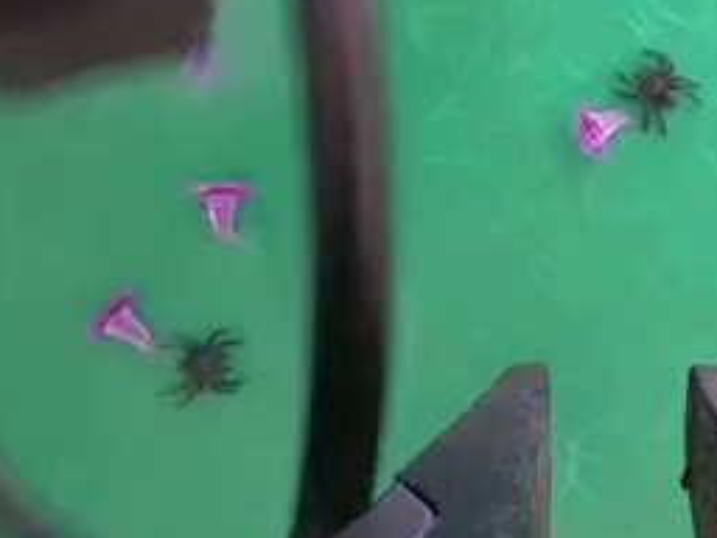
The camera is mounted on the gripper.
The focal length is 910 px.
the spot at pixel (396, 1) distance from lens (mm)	364
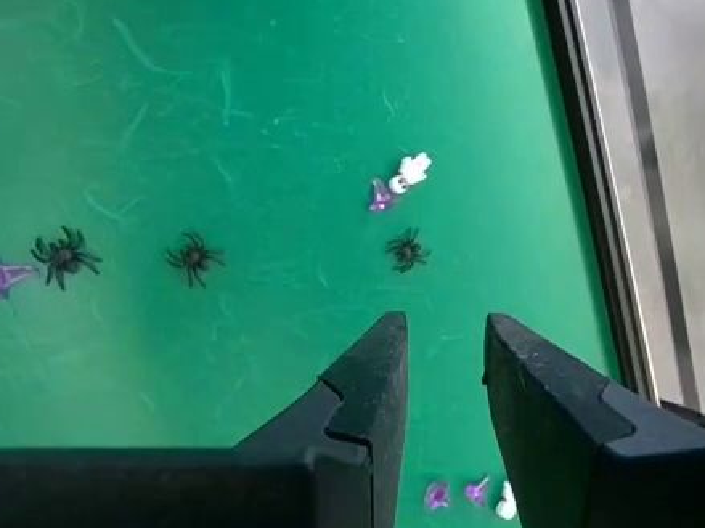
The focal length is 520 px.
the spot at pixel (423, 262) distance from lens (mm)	382
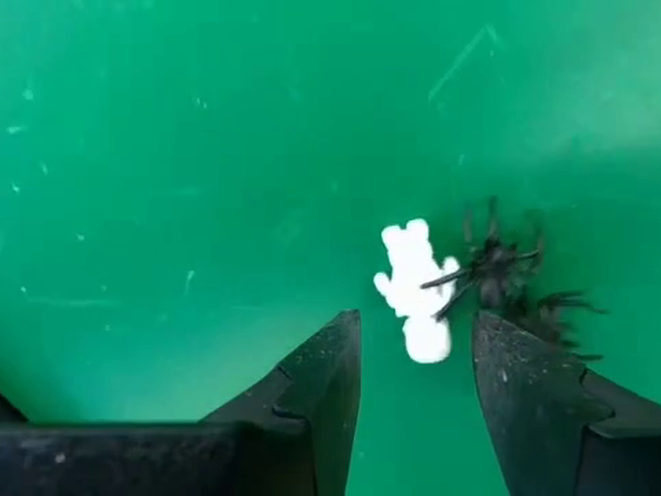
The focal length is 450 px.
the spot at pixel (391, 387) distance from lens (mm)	126
